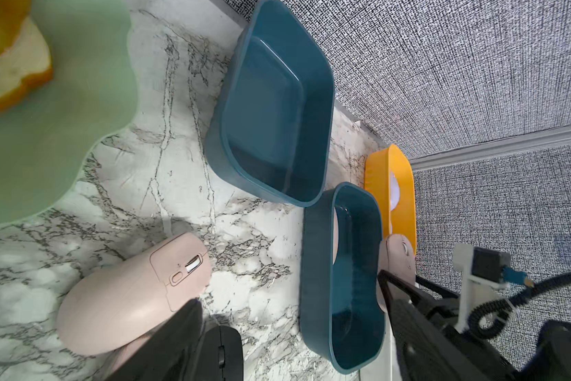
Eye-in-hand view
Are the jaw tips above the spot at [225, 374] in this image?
Yes.

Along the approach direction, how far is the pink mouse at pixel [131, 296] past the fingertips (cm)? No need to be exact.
Looks like 5 centimeters.

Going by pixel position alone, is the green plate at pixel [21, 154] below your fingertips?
No.

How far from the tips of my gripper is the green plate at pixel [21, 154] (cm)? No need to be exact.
Roughly 20 centimeters.

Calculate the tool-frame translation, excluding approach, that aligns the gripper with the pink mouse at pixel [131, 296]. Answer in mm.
The gripper should go 119 millimeters left and 61 millimeters down.

